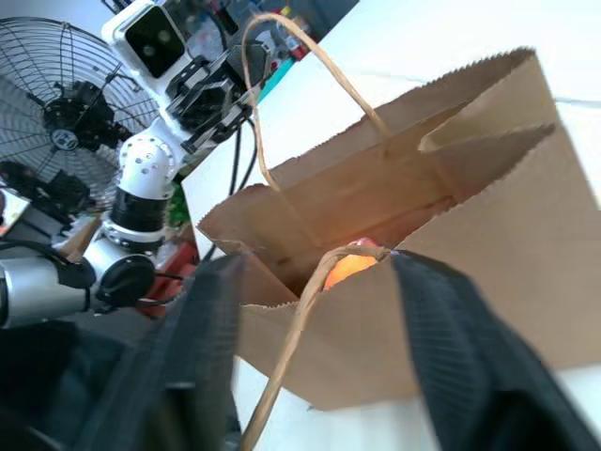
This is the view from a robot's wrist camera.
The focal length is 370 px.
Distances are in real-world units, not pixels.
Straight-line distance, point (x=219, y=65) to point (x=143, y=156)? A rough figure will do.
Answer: Approximately 12 cm.
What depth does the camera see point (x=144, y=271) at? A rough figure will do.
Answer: It's 38 cm away.
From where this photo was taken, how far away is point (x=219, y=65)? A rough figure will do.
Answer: It's roughly 29 cm from the lens.
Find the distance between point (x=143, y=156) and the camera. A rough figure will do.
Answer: It's roughly 35 cm from the lens.
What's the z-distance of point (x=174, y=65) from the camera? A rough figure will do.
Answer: 28 cm from the camera.
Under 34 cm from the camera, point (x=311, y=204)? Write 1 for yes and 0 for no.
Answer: 1
